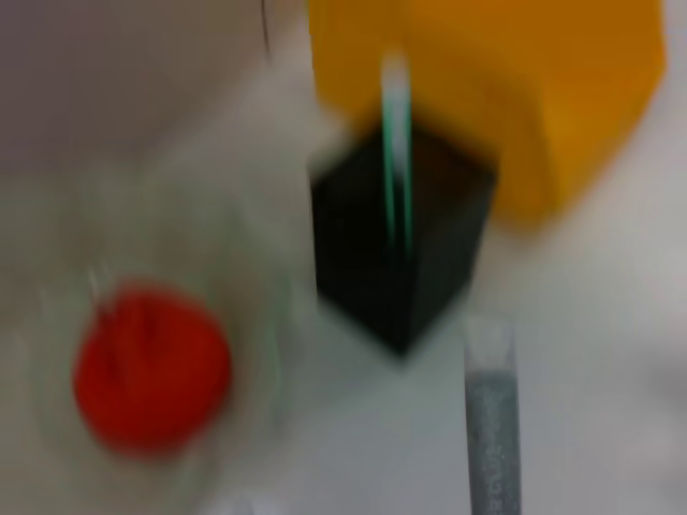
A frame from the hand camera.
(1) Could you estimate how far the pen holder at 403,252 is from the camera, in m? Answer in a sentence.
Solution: From the lens, the pen holder at 403,252 is about 0.311 meters away.
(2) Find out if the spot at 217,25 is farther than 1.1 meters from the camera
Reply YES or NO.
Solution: NO.
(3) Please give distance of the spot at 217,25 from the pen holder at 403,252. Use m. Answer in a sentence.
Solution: From the spot at 217,25 to the pen holder at 403,252 it is 0.263 meters.
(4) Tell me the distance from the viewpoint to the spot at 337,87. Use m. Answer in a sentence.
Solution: From the lens, the spot at 337,87 is about 0.451 meters away.
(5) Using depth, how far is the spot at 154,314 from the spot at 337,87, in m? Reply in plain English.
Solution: Straight-line distance, the spot at 154,314 to the spot at 337,87: 0.211 meters.
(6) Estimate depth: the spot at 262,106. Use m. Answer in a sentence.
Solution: The spot at 262,106 is at a depth of 0.473 meters.
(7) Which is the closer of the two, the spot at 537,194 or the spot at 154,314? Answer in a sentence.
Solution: Of the two, the spot at 537,194 and the spot at 154,314, the one nearest the camera is the spot at 154,314.
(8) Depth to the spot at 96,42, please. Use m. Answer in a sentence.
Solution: In this image, the depth of the spot at 96,42 is roughly 0.405 meters.
